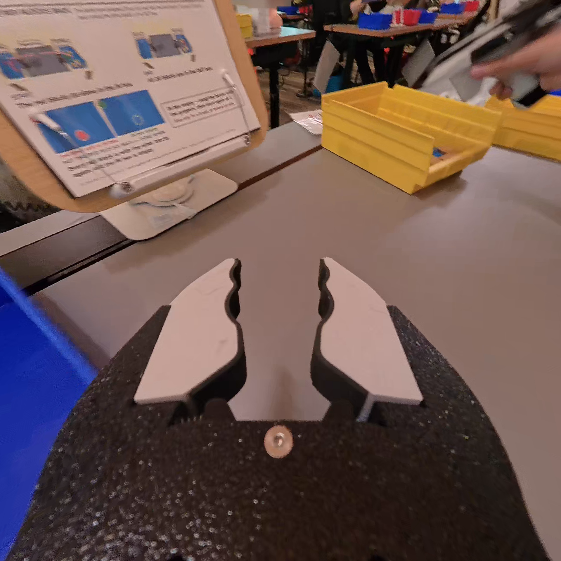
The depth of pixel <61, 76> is two hundred thirty-seven millimetres.
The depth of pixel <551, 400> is two hundred thirty millimetres.
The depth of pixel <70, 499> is forty-four millimetres.
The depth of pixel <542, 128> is six hundred seventy-six millimetres.
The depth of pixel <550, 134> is six hundred seventy-five millimetres.
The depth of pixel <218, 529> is thirty-eight millimetres.
